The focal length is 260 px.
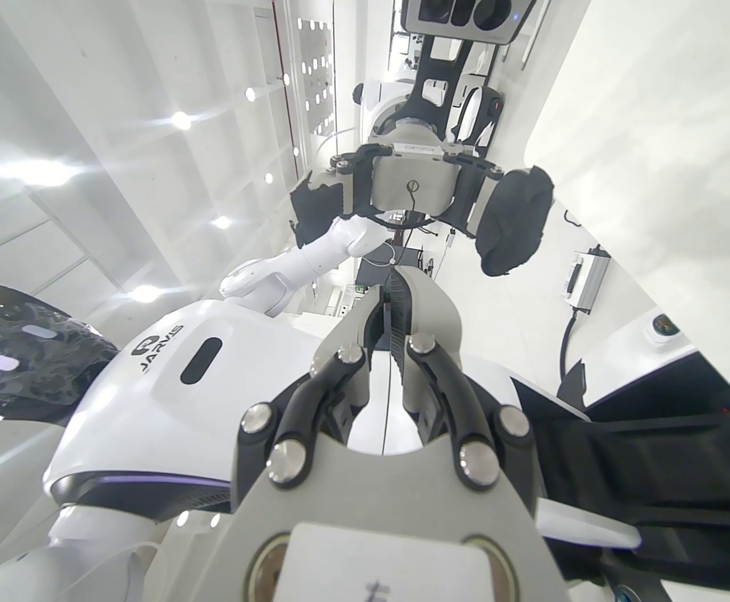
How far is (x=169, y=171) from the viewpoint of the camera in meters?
4.112

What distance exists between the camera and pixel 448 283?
357.1 centimetres

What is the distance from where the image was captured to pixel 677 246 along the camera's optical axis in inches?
10.05

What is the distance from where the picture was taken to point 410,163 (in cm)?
16.6

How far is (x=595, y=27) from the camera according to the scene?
0.413 metres

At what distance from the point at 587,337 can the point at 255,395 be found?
1338 millimetres

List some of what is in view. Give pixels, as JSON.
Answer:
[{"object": "zip tie", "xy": [387, 398]}]

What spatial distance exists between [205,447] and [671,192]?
588 millimetres

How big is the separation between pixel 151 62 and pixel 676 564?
20.215ft

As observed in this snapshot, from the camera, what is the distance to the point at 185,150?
168.31 inches

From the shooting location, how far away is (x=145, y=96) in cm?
362.5

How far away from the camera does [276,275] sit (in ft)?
1.809

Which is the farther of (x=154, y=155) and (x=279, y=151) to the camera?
(x=279, y=151)

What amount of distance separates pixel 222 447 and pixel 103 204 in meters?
5.068

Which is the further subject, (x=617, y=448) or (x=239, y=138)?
(x=239, y=138)

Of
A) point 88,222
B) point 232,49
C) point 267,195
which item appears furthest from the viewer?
point 267,195

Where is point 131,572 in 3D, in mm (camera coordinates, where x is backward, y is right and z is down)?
(-289, -297, 338)

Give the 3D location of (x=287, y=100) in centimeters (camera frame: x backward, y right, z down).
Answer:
(-612.0, -240.5, -437.5)
